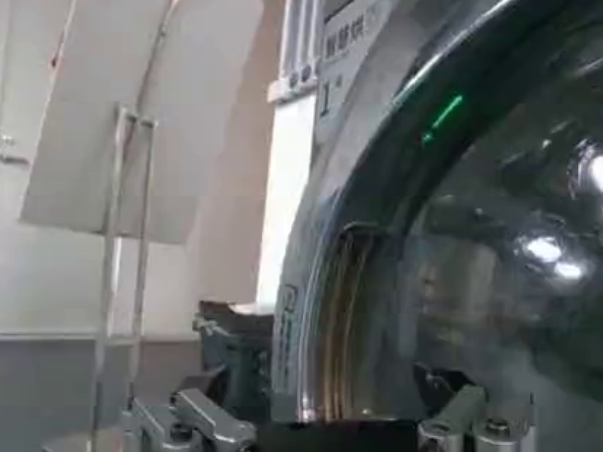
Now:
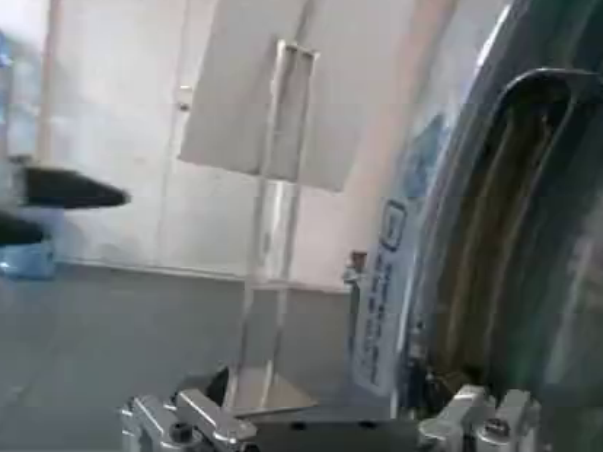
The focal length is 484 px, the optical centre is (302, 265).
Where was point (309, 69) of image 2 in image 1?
[150, 137]
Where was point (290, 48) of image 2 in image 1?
[131, 118]
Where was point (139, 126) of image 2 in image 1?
out of view
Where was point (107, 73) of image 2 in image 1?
out of view
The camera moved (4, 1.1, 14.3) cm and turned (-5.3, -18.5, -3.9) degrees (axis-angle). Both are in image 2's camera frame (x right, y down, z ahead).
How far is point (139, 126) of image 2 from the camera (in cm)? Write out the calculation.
Same point in image 1: out of view, so can't triangulate
Depth ≈ 392.8 cm
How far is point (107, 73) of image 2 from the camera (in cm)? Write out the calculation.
Same point in image 1: out of view, so can't triangulate
Depth ≈ 386.3 cm
